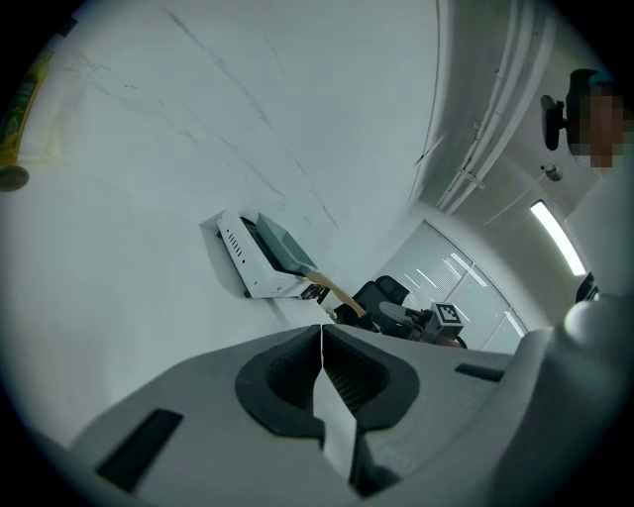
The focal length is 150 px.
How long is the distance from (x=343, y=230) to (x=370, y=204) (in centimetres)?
29.3

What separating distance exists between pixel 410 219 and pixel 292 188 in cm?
243.4

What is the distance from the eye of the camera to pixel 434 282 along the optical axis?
6.484 feet

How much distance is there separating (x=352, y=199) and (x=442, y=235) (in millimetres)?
2204

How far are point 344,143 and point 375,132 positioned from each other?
213 mm

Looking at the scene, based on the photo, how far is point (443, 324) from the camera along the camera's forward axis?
9.04 inches

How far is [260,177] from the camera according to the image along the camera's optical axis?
38.4 centimetres

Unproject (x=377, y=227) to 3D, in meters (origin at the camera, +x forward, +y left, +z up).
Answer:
(1.562, -0.638, 0.291)

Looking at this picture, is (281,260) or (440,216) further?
(440,216)

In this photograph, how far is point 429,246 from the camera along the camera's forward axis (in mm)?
2102

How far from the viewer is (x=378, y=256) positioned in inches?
91.83

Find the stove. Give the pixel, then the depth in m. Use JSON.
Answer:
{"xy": [260, 260], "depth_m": 0.303}

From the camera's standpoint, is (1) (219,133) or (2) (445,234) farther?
(2) (445,234)

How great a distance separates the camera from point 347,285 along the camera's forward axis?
7.886 ft

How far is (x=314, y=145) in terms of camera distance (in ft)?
1.37

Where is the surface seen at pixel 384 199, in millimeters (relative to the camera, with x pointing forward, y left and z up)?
(1165, -551, 460)

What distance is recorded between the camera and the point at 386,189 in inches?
41.37
